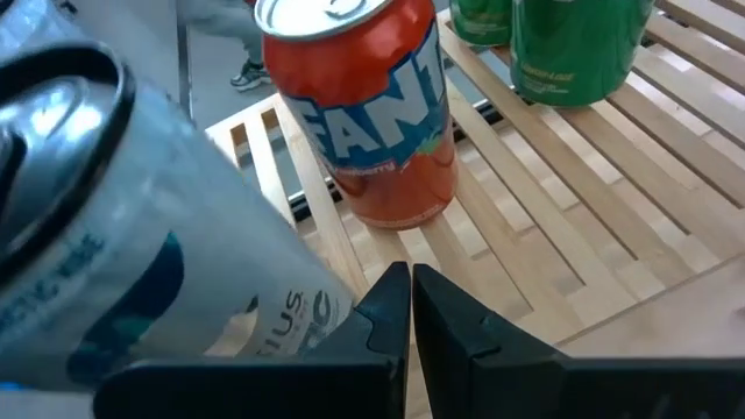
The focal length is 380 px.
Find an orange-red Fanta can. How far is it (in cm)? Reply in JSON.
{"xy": [378, 111], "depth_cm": 12.9}
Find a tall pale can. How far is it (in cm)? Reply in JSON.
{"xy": [128, 256], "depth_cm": 5.3}
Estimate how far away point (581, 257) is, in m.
0.18
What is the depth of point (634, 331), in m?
0.27
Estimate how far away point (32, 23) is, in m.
0.10
